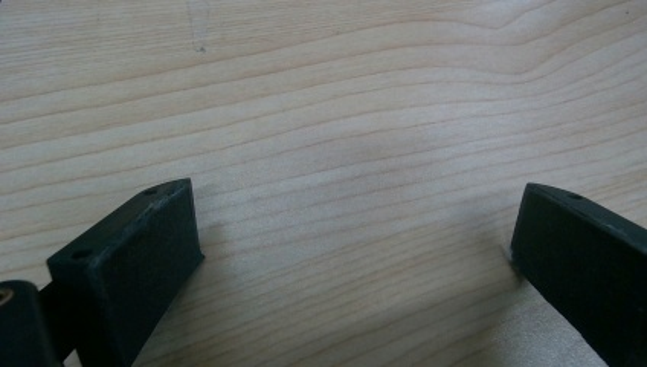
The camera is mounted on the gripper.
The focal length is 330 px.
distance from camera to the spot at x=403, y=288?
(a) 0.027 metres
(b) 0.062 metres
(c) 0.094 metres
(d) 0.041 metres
c
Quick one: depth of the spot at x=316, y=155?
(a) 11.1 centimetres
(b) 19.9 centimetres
a
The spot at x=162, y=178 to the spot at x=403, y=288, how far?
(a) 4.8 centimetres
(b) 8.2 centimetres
b
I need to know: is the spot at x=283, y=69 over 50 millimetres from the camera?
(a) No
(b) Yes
b
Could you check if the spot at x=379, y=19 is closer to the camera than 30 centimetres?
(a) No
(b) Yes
b
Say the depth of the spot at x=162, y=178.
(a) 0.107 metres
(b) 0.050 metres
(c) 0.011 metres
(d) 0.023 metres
a
